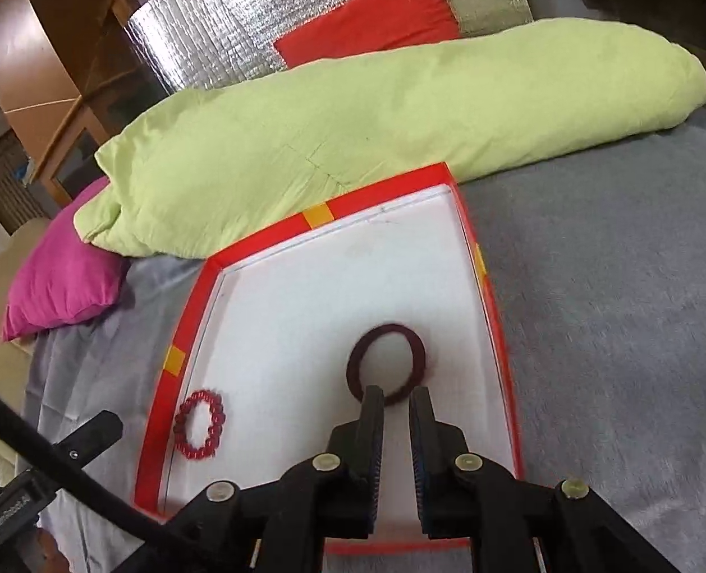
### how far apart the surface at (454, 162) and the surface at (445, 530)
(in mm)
about 282 mm

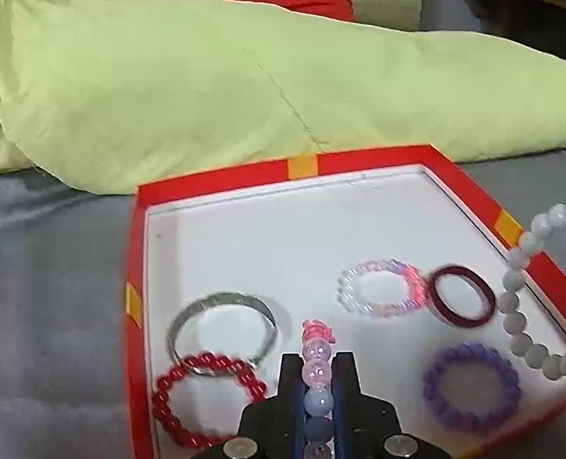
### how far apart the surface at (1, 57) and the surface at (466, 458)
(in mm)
about 465 mm

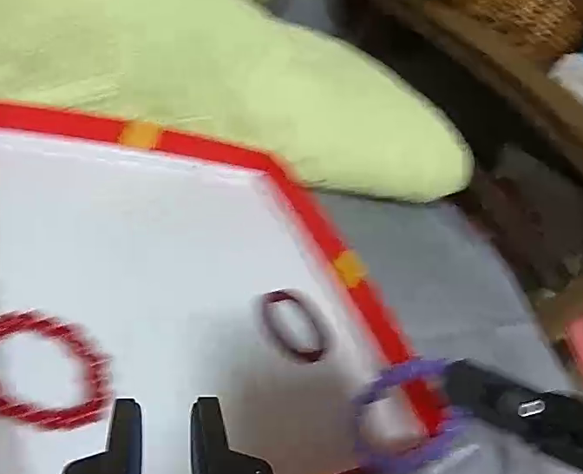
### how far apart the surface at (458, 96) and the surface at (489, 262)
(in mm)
about 551 mm

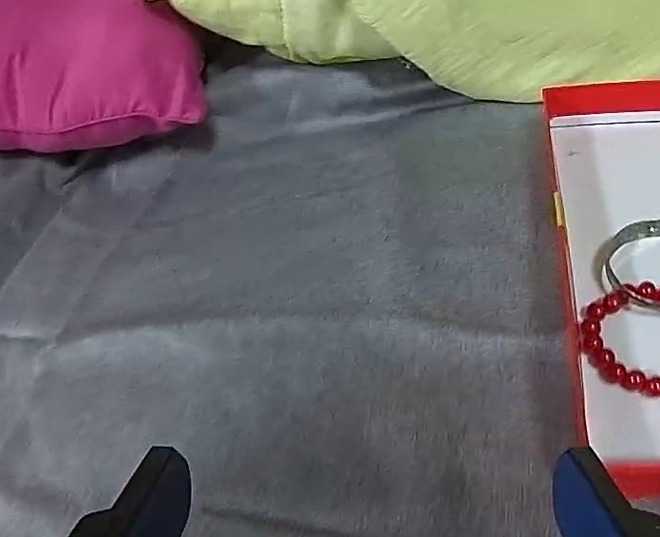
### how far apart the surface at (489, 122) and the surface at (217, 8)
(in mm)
about 237 mm

